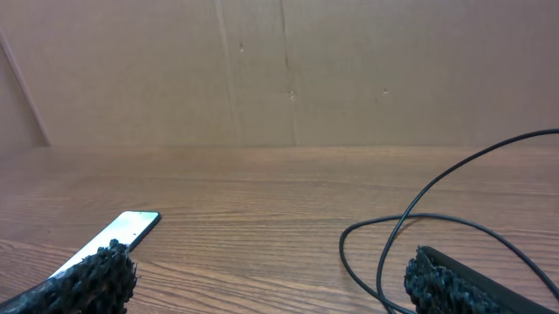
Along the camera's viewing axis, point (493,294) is 6 cm out.
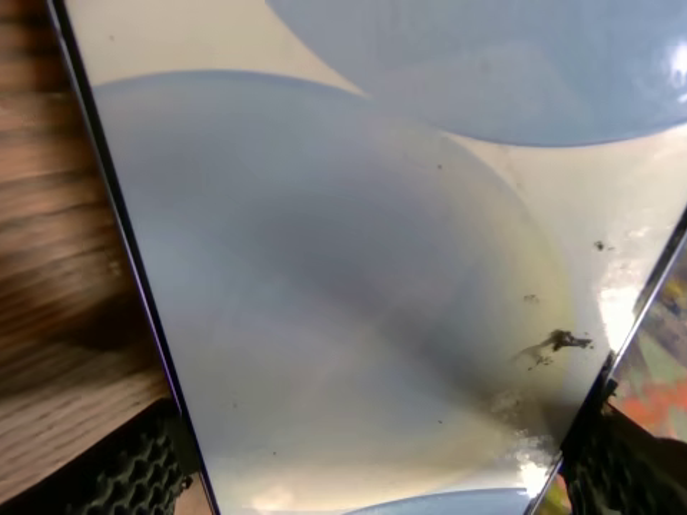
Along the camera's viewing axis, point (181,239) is 7 cm out.
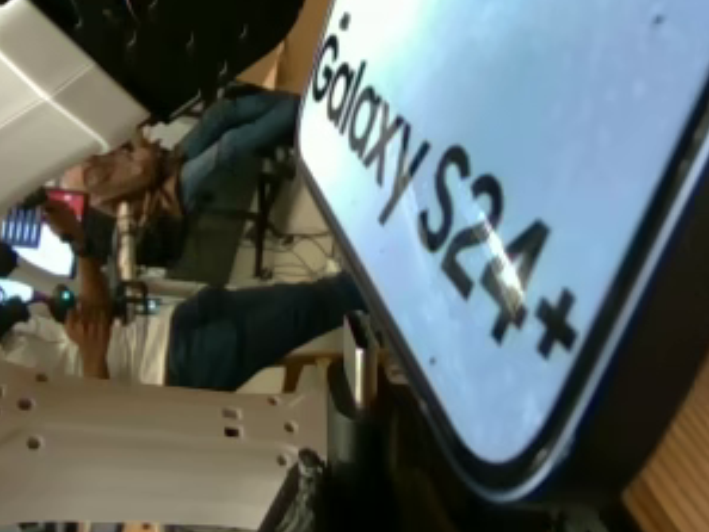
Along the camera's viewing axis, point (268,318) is 202 cm out.
